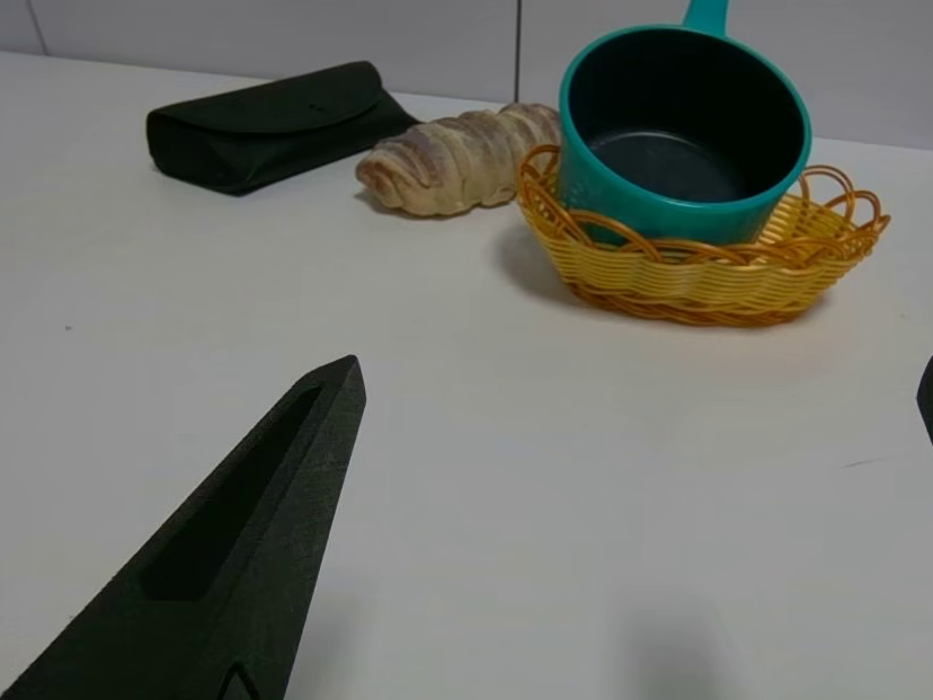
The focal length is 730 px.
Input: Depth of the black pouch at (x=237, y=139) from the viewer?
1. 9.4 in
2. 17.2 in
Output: 2
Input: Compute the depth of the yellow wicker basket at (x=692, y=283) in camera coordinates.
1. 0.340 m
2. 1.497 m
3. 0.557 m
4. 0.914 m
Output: 1
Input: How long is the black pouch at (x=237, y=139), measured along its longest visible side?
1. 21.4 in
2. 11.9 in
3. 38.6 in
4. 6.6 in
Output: 4
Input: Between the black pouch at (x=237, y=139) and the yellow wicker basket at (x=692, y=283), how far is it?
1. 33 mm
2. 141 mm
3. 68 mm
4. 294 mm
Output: 4
